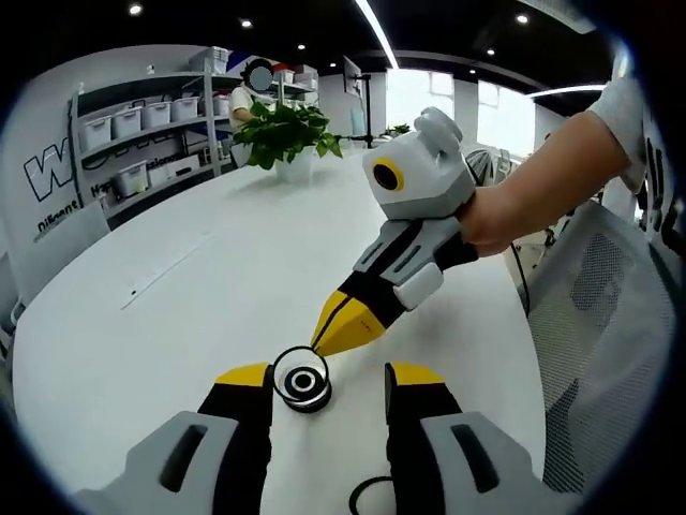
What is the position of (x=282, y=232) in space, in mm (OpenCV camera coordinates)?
(-108, -57, 425)

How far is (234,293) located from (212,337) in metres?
0.075

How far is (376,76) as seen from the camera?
4140 mm

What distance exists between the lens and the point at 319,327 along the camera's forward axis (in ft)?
0.512

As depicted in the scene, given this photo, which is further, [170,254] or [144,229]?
[144,229]

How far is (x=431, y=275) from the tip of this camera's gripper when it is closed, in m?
0.077

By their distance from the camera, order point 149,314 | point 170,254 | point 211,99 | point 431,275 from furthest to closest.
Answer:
point 211,99, point 170,254, point 149,314, point 431,275

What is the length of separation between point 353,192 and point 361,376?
0.529 meters

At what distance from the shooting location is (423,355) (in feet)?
0.654

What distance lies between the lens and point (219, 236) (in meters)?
0.425

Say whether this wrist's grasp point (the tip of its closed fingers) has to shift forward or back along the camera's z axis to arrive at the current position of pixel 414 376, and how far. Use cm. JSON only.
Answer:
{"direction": "back", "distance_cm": 2.6}

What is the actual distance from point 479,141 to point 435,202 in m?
5.925

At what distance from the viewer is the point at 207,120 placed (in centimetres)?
168.3

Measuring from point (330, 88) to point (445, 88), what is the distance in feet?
9.111

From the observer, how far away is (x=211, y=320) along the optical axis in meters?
0.239

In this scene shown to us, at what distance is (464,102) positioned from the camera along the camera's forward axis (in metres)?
3.784

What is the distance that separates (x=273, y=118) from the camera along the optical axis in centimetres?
62.9

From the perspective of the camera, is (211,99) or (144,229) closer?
(144,229)

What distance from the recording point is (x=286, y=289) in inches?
11.33

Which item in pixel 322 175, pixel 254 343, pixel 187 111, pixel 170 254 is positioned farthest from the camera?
pixel 187 111

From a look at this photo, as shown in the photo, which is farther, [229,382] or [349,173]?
[349,173]

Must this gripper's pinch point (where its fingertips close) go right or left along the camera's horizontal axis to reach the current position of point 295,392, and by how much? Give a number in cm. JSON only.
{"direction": "left", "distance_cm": 3.7}

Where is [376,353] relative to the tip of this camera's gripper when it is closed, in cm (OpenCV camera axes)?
(3.3, 3.0, 9.0)

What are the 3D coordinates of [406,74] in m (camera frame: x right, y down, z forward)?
(1.623, -4.466, 3.867)

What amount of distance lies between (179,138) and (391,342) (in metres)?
3.038

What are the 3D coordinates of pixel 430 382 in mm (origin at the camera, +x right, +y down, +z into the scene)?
(40, 53, 84)

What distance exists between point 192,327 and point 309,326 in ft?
0.481
